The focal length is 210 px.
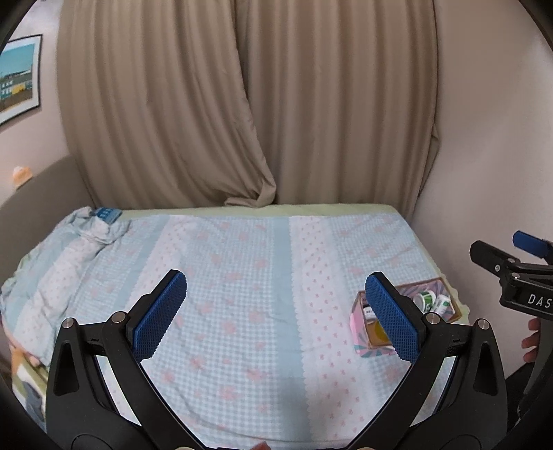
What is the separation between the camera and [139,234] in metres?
0.85

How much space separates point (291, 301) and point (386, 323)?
57.5cm

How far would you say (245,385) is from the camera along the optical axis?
0.39 meters

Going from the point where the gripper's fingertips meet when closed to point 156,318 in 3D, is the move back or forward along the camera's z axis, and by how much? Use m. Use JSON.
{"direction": "back", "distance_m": 0.058}

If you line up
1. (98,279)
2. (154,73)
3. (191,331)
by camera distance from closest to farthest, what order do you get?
1. (191,331)
2. (98,279)
3. (154,73)

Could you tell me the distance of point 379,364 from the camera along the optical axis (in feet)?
1.34

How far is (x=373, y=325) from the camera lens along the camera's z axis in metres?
0.51

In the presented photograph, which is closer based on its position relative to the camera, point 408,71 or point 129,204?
point 408,71

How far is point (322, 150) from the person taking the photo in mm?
949

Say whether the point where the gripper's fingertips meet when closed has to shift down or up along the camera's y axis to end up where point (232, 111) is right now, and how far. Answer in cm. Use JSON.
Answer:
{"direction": "up", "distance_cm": 45.3}

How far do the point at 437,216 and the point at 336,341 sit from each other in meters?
0.80

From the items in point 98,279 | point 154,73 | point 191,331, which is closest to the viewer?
point 191,331

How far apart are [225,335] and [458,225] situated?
3.297ft

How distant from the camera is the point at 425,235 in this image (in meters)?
0.94

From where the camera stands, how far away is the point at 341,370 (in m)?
0.41

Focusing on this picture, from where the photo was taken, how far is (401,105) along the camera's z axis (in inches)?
30.96

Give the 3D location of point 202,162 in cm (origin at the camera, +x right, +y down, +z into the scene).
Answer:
(-34.7, -23.7, 94.0)

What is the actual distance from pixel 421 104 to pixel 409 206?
1.809ft

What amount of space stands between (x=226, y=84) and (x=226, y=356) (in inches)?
36.75

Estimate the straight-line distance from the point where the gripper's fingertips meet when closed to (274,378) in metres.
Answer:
0.47

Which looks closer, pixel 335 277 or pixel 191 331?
pixel 191 331

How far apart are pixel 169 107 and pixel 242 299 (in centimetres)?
85.8

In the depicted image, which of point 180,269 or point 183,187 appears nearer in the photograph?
point 180,269

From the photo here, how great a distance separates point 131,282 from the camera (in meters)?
0.63

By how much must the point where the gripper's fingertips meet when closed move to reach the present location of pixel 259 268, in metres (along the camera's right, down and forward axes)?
(-0.059, 0.155, 0.592)

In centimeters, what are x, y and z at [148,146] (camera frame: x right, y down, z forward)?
(-63.3, -33.0, 87.5)

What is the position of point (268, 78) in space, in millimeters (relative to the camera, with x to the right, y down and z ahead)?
(-37, -572, 774)
